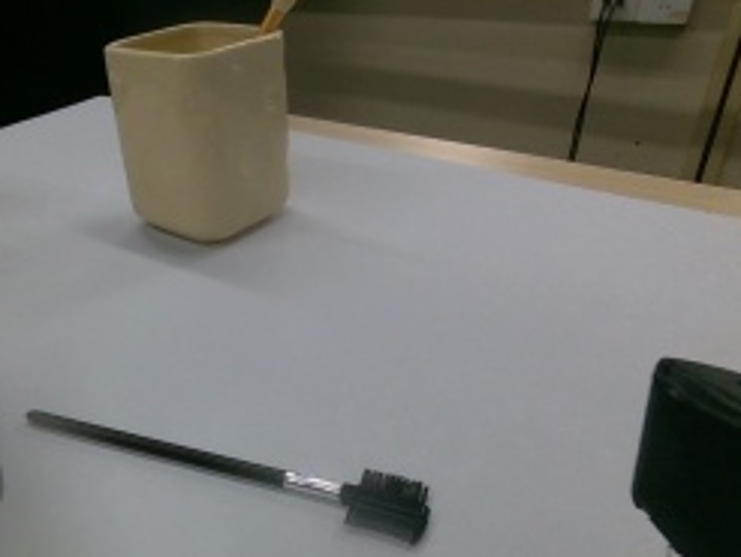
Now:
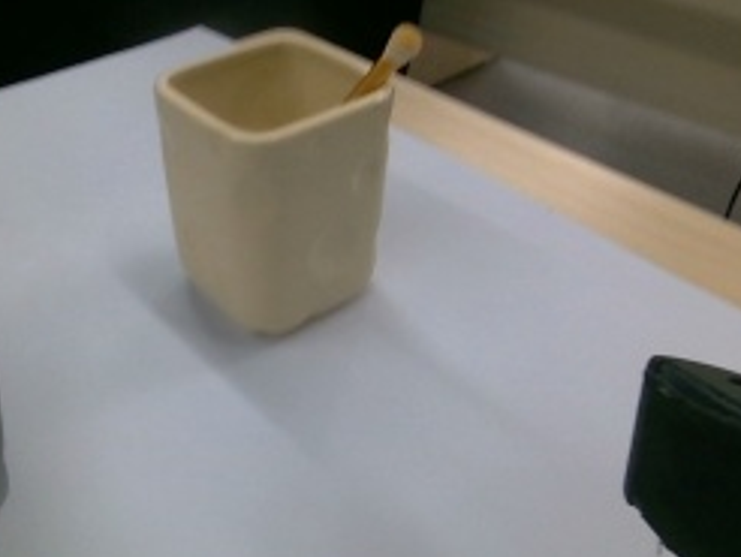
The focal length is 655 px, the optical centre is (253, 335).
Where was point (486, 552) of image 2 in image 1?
[417, 323]
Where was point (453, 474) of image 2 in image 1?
[381, 290]
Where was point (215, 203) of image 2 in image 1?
[164, 124]
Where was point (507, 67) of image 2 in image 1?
hidden
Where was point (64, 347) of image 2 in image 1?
[45, 275]
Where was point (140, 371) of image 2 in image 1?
[116, 279]
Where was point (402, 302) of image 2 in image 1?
[315, 214]
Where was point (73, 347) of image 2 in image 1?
[53, 274]
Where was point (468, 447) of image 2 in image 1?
[388, 276]
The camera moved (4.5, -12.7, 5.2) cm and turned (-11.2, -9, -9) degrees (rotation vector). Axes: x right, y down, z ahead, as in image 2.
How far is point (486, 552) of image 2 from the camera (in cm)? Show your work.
Same point in image 1: (417, 323)
Lens distortion: small
Corrected for the turn = (417, 323) rotated by (11.2, 9, 9) degrees = (547, 225)
Disparity in y = 225 - 552 = -327 px
Pixels from centre = 225 - 335 = -110 px
Depth = (focal length * move down - pixels from centre * move ahead) / disparity = (655 * (-12.7) - (-110) * 5.2) / (-327) = (-8318.5 - (-572)) / (-327) = -7746.5 / (-327) = 23.7 cm
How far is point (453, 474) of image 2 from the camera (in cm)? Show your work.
Same point in image 1: (381, 290)
Lens distortion: small
Corrected for the turn = (381, 290) rotated by (11.2, 9, 9) degrees = (514, 184)
Disparity in y = 184 - 474 = -290 px
Pixels from centre = 184 - 335 = -151 px
Depth = (focal length * move down - pixels from centre * move ahead) / disparity = (655 * (-12.7) - (-151) * 5.2) / (-290) = (-8318.5 - (-785.2)) / (-290) = -7533.3 / (-290) = 26.0 cm
